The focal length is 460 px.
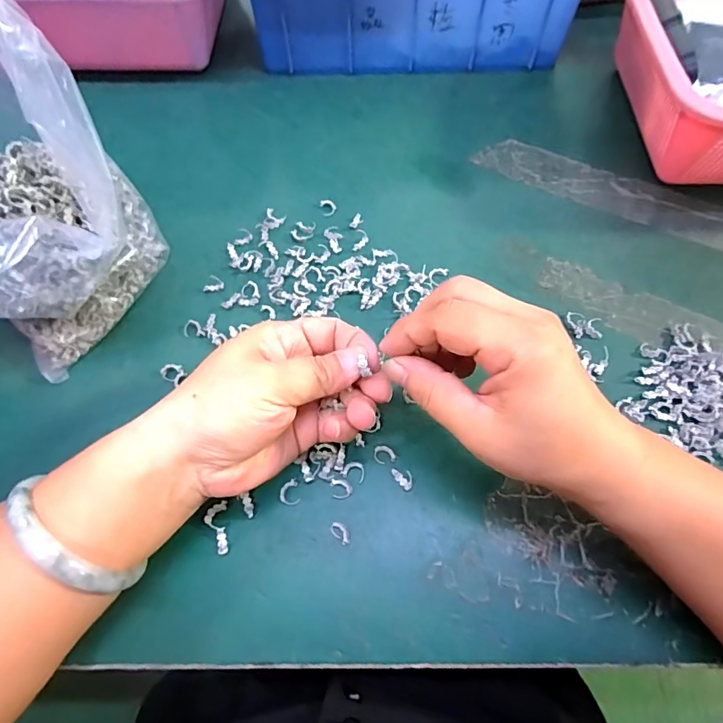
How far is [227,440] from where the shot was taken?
20.2cm

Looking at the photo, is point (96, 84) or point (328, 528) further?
point (96, 84)

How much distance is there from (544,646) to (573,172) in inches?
13.16

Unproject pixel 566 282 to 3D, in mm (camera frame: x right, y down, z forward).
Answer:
(143, -55, 325)

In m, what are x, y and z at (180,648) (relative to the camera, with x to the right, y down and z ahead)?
(-0.090, 0.142, 0.229)

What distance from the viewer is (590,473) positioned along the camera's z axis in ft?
0.632

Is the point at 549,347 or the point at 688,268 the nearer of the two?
the point at 549,347

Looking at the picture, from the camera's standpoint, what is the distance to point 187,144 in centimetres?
39.6

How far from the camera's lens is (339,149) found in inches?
15.45

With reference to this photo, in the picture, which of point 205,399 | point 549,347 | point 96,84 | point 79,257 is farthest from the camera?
point 96,84

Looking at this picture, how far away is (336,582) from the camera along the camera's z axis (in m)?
0.240

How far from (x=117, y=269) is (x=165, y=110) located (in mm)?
197

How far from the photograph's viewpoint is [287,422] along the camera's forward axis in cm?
21.4

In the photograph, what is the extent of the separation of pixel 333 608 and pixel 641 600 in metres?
0.157

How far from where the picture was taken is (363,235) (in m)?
0.345

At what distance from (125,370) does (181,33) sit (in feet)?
0.962

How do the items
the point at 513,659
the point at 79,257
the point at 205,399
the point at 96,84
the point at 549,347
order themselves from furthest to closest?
the point at 96,84, the point at 79,257, the point at 513,659, the point at 205,399, the point at 549,347

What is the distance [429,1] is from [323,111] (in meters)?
0.120

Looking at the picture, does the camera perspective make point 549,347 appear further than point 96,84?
No

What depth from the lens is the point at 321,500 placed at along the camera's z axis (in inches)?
10.21

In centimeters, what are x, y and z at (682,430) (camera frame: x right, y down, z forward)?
(18.9, 4.1, 27.3)

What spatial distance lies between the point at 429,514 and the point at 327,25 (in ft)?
1.317

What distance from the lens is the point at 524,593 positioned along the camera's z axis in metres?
0.238
